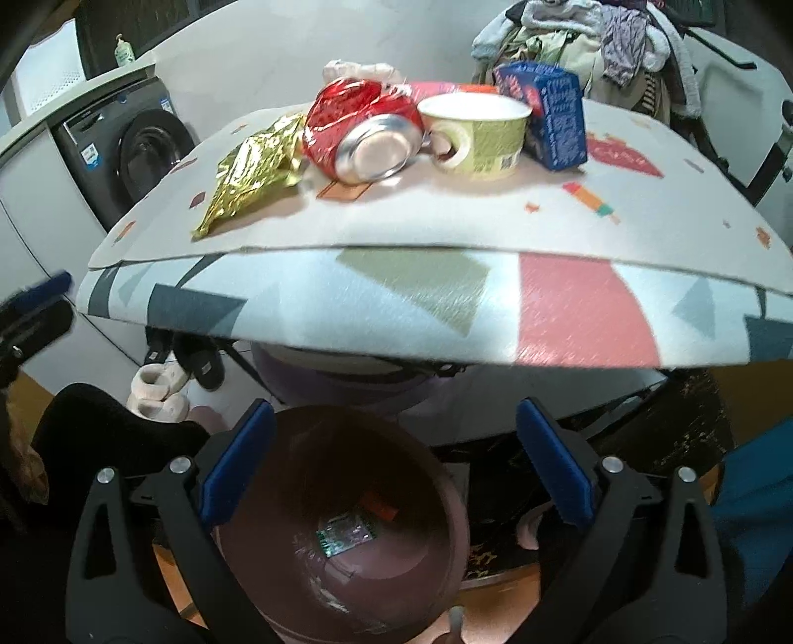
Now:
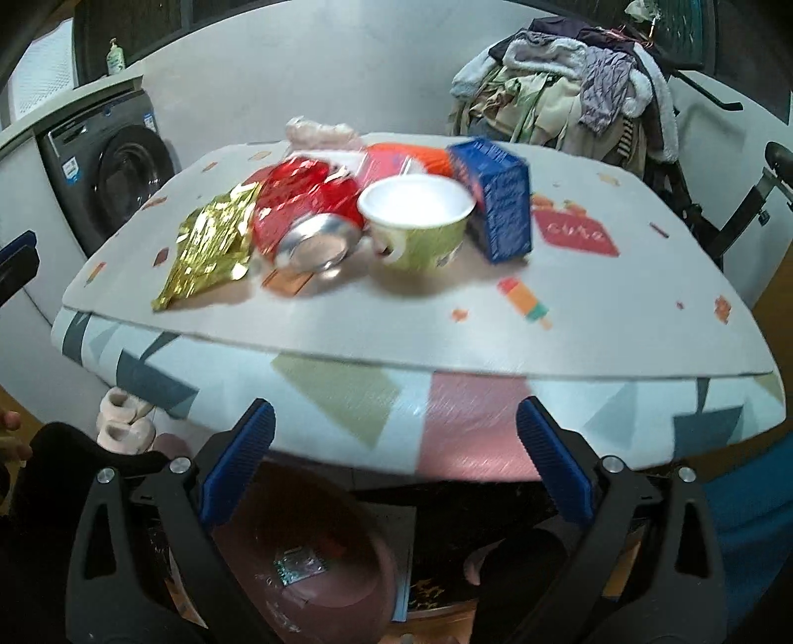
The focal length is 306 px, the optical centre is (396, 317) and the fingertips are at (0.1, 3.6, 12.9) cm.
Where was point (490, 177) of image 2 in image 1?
[545, 81]
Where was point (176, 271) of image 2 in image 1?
[217, 198]
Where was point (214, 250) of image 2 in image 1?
[262, 170]
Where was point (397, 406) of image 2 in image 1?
[488, 286]
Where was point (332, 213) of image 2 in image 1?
[393, 114]
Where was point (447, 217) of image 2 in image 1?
[510, 114]
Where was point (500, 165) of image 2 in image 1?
[552, 74]
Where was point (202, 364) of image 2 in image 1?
[252, 274]
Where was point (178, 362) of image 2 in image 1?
[222, 278]
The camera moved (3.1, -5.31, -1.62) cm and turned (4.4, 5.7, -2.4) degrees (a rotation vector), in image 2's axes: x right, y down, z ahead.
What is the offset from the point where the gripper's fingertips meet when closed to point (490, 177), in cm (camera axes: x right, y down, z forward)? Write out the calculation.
Match in image 1: (545, 81)
Lens distortion: too large to triangulate
Depth by eye ≈ 18.4 cm
Right of the camera ≈ 6.3 cm
Down from the camera ≈ -9.4 cm
From the fingertips = (right, down, depth) - fingertips = (6.3, -9.4, 18.4) - (0.1, 3.6, 12.9) = (6.2, -13.0, 5.5) cm
If I closed now, would that point be between the fingertips? no
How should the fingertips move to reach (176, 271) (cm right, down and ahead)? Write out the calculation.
Match in image 1: (217, 198)
Lens distortion: too large to triangulate
Depth by eye ≈ 22.7 cm
Right of the camera ≈ -20.4 cm
Down from the camera ≈ -4.3 cm
From the fingertips = (right, down, depth) - fingertips = (-20.4, -4.3, 22.7) - (0.1, 3.6, 12.9) = (-20.5, -7.9, 9.8) cm
If I closed now, would that point be between the fingertips? no
